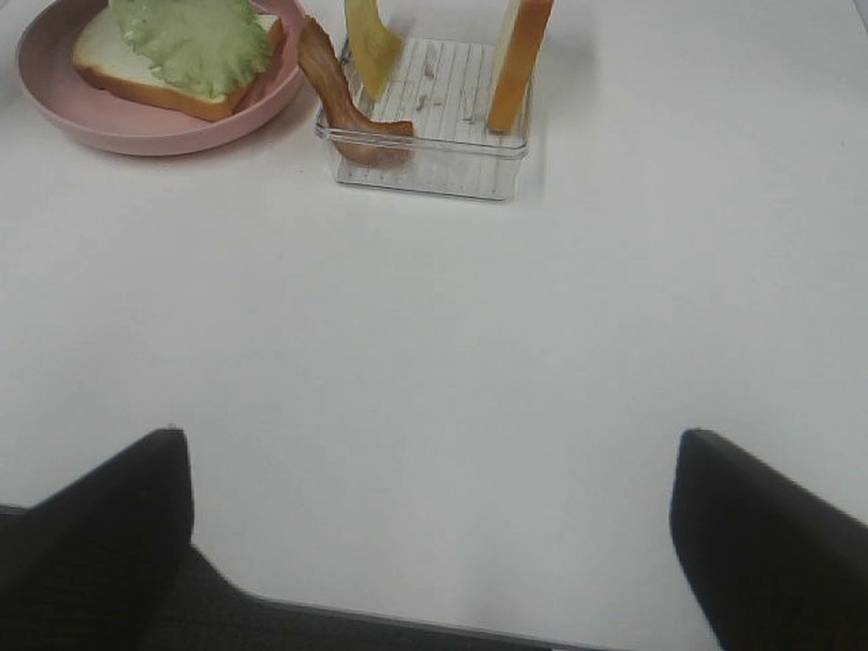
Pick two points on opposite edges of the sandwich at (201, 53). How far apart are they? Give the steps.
Actual size ~ 13.4 cm
Endpoints: (87, 24), (264, 70)
Size in pixels = sqrt((264 - 87)**2 + (70 - 24)**2) = 183 px
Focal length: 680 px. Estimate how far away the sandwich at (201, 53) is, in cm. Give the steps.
Depth = focal length * actual size / size in pixels = 680 * 13.4 / 183 = 49.8 cm
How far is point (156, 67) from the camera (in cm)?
47.1
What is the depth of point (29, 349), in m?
0.37
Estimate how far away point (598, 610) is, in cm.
30.0
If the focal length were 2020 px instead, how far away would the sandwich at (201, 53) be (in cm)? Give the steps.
Depth = focal length * actual size / size in pixels = 2020 * 13.4 / 183 = 147.9 cm
